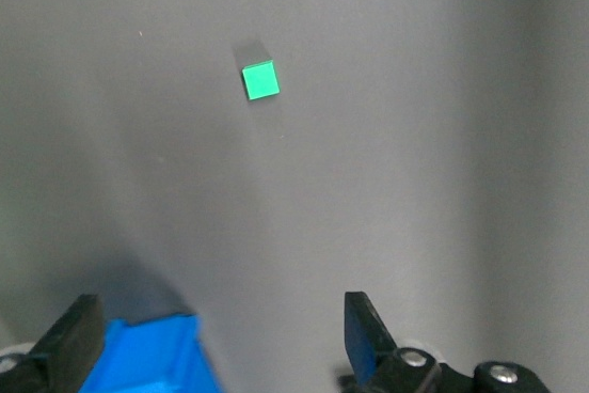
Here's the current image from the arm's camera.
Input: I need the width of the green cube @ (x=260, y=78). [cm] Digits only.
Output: 3.7
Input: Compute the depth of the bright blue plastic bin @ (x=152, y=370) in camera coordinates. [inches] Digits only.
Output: 20.0
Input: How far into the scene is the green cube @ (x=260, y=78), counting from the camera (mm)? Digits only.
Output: 472
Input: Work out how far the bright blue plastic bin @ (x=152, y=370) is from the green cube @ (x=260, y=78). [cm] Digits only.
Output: 37.8
